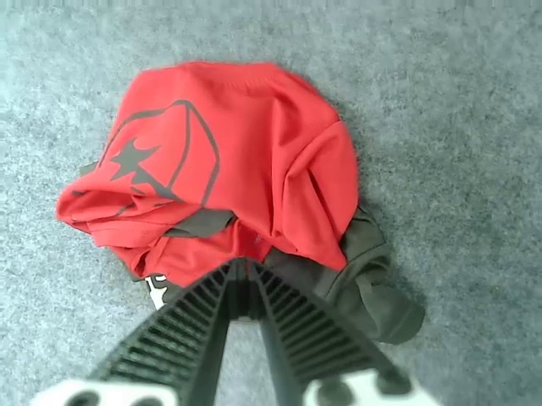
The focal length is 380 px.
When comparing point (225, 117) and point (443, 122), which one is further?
point (443, 122)

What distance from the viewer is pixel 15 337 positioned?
0.307 metres

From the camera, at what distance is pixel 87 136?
0.311m

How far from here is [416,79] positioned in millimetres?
288

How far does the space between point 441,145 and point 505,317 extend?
0.130 metres

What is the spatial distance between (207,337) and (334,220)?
168mm

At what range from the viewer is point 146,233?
232 millimetres

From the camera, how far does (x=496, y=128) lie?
11.01 inches

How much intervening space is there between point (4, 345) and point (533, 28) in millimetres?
478

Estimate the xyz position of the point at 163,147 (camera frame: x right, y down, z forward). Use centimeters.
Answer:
(-6.3, -3.3, 22.4)

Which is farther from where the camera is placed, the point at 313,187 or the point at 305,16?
the point at 305,16

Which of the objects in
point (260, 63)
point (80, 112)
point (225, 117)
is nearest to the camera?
point (225, 117)

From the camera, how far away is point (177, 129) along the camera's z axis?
9.01 inches

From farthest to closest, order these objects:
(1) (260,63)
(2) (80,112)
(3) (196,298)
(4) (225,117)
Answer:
(2) (80,112) > (1) (260,63) > (4) (225,117) > (3) (196,298)

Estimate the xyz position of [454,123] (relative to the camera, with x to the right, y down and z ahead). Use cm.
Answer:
(13.6, -5.9, 28.3)

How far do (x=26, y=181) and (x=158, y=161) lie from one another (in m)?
0.165

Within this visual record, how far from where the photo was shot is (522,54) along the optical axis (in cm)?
28.1

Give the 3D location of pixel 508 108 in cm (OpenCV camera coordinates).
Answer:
(17.4, -6.9, 28.0)

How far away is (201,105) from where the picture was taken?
9.34 inches

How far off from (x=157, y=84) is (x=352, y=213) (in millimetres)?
159

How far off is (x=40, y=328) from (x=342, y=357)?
306mm

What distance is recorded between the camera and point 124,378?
0.256 ft
